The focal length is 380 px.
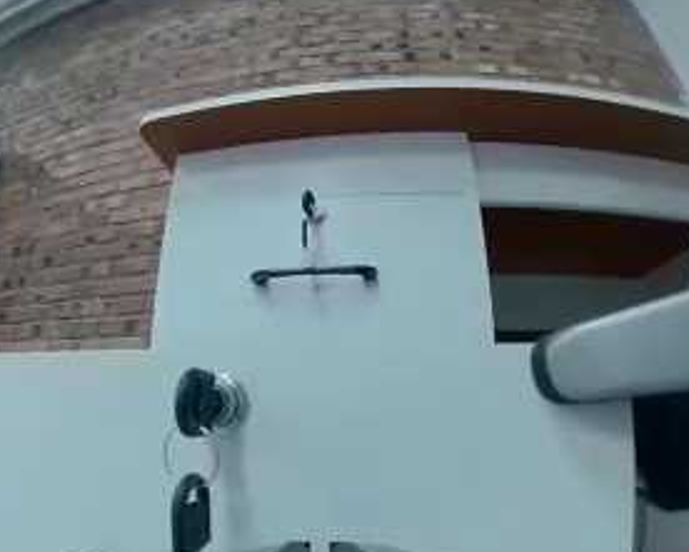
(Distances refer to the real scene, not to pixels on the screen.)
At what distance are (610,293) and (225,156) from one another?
80.5 cm

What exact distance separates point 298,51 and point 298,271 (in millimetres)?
1225

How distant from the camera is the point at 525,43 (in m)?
1.23

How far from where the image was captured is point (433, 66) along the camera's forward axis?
119.4cm

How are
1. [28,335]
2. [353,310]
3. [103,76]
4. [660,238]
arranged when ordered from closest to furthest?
1. [353,310]
2. [660,238]
3. [28,335]
4. [103,76]

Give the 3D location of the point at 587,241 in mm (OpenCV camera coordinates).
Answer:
(352, -63, 508)

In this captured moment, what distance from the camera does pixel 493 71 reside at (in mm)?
1175

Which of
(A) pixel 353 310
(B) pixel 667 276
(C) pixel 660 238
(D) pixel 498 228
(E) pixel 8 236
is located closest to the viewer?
(A) pixel 353 310

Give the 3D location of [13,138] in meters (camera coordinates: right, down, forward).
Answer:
(-1.410, -0.674, 1.330)

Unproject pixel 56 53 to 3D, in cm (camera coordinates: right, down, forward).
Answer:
(-138.0, -117.6, 152.5)

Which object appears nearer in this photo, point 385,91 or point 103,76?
point 385,91

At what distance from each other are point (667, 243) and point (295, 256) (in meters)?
0.67

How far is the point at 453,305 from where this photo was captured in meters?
0.33

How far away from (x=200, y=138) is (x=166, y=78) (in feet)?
3.85

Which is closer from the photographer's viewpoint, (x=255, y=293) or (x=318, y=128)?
(x=255, y=293)

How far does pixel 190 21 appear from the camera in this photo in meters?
1.43

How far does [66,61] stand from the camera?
147.6 centimetres

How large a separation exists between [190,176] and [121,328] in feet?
2.43

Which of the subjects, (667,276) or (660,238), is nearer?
(660,238)

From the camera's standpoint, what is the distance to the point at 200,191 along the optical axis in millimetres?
405

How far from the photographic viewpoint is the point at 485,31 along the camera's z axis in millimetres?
1254

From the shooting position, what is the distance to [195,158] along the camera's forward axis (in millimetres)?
425

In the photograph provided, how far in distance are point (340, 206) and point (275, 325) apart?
13.5 cm
